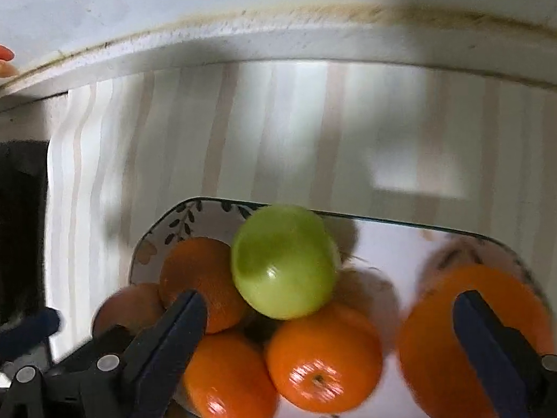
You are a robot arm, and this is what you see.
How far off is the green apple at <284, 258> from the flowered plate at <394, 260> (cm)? 7.2 centimetres
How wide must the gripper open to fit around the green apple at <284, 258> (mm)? 49 millimetres
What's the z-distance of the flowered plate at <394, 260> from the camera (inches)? 7.1 inches
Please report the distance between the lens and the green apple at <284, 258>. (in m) 0.135 metres
